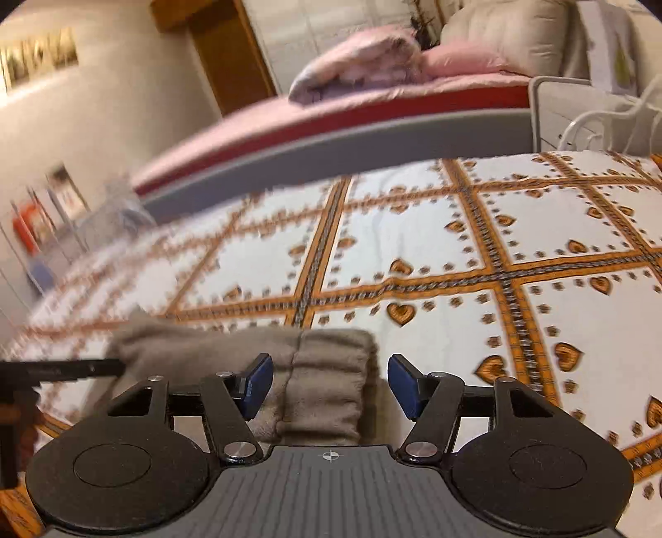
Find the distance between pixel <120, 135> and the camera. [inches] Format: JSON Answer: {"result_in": 88.4}
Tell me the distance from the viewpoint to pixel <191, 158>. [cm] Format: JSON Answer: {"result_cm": 115.1}
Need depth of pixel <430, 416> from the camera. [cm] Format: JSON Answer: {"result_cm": 6.9}
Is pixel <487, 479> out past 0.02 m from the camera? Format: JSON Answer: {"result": true}
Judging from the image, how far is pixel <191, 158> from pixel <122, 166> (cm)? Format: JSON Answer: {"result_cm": 192.3}
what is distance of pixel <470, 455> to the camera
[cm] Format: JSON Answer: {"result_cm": 5.1}
